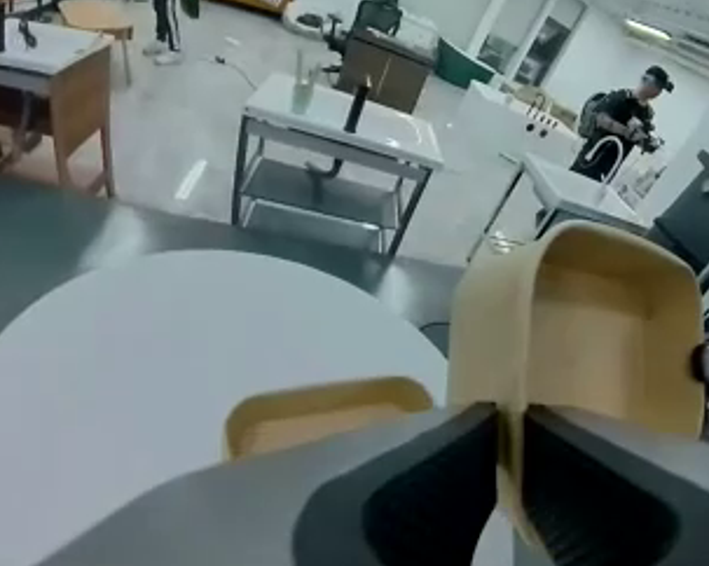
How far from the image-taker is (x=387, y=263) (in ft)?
4.823

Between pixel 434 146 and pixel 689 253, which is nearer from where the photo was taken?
pixel 689 253

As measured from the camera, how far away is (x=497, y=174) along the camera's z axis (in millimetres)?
3223

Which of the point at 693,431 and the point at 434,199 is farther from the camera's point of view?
the point at 434,199

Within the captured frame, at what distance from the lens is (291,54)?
3942 mm

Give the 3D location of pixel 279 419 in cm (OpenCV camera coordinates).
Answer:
(-6.1, 10.5, 28.7)

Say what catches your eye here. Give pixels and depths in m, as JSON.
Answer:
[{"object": "smaller tan container", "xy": [324, 417], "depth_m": 0.303}]

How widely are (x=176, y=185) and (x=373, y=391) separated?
2003 mm

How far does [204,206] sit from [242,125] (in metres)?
0.883

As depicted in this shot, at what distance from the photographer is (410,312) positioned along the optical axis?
1.303 m

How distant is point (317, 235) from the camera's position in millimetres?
1637

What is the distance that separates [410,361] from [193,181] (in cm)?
198.8

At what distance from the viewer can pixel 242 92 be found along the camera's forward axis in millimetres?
2915

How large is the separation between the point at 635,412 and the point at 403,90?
11.393 ft

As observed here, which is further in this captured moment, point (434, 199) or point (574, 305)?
point (434, 199)

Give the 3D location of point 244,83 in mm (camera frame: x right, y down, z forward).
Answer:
(-1086, -1716, 3049)

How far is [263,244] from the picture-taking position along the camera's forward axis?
1430 millimetres

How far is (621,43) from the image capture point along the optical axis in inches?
138.27
